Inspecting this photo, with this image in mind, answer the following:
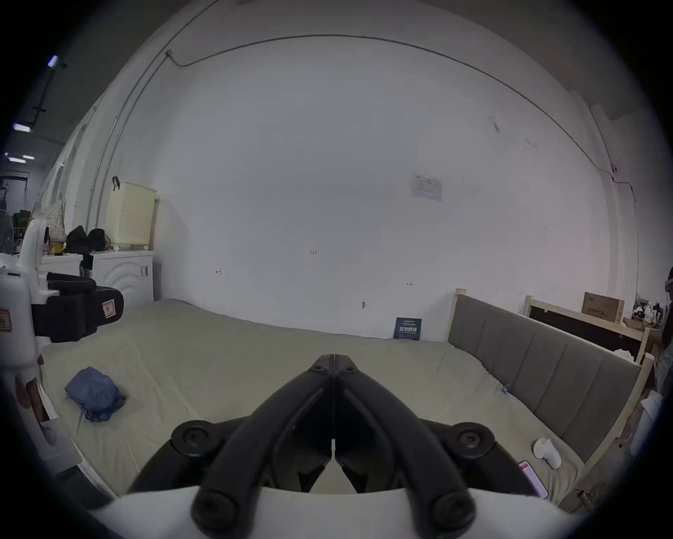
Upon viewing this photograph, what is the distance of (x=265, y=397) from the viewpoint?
1.645 feet

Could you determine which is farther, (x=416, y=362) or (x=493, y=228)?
(x=493, y=228)

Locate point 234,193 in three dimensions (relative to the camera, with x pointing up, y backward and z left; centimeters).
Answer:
(50.8, -116.3, 68.0)

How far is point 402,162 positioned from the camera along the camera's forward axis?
1.13 metres

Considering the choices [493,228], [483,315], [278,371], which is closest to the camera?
[278,371]

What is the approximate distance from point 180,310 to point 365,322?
1.20m

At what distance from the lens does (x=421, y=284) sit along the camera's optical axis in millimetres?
1171

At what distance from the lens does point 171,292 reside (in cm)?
121.3

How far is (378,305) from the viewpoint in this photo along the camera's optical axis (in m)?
1.18

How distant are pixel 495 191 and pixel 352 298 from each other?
1.34 meters

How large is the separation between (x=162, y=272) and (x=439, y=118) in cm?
247.5

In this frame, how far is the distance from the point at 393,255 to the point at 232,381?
103.4 cm

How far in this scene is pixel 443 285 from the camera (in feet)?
3.83

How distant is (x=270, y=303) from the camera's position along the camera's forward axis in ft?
3.92

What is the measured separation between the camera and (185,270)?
1.20 meters

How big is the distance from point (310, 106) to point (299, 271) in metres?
1.17

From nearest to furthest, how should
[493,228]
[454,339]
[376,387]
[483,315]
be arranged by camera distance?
1. [376,387]
2. [483,315]
3. [454,339]
4. [493,228]

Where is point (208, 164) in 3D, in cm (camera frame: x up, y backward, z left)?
(78.0, -115.0, 94.8)

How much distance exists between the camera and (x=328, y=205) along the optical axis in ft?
3.79

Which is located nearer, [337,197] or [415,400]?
[415,400]

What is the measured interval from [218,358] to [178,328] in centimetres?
36.9

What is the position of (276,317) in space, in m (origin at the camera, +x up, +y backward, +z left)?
(-0.298, -1.196, 0.377)
